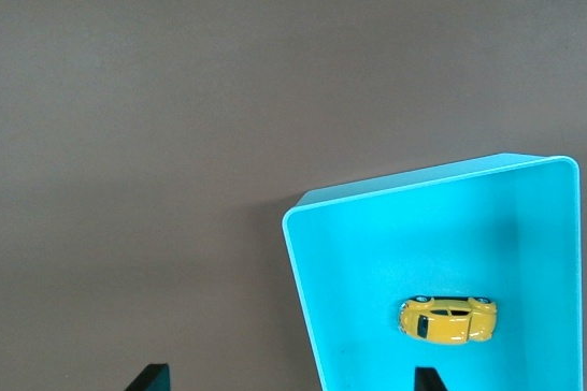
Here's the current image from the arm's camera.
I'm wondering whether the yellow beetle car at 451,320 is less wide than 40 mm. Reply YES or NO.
NO
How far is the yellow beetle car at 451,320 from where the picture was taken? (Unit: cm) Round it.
About 44 cm from the camera.
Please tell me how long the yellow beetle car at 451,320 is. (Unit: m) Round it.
My estimate is 0.10 m.
